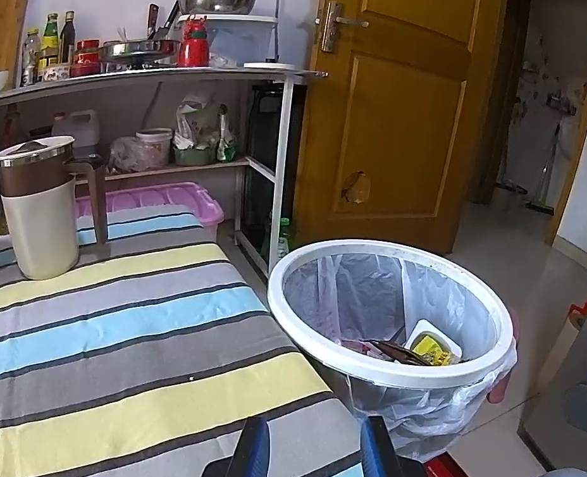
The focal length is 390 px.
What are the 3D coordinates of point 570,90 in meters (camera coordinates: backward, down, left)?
(-2.813, -1.578, -2.514)

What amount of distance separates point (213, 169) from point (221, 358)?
1.27m

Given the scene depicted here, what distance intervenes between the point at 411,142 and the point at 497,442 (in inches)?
42.94

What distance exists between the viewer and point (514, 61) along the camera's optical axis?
250.3 centimetres

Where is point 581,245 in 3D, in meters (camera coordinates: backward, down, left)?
(-2.057, -0.061, -1.873)

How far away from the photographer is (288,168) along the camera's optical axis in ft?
4.46

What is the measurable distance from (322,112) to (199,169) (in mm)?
454

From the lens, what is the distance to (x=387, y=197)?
148.7cm

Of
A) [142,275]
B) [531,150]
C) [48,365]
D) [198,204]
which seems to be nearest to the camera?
[48,365]

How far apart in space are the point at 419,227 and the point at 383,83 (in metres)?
0.65

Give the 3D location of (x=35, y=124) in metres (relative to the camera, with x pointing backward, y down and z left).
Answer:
(-1.066, -0.435, 0.856)

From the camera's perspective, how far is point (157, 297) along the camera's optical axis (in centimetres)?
33.6

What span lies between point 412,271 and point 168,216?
331 millimetres

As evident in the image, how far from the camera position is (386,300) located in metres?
0.49

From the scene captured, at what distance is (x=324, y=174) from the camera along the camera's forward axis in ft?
4.43

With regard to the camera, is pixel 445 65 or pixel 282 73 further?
pixel 445 65

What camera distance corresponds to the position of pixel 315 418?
0.734 ft

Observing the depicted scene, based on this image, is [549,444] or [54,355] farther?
[549,444]

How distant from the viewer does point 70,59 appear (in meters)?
1.06

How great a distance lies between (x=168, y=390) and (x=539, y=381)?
1.16 m

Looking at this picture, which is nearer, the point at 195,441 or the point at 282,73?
the point at 195,441

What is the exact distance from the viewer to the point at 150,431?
0.20 meters

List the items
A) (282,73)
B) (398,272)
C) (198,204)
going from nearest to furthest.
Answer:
1. (398,272)
2. (282,73)
3. (198,204)
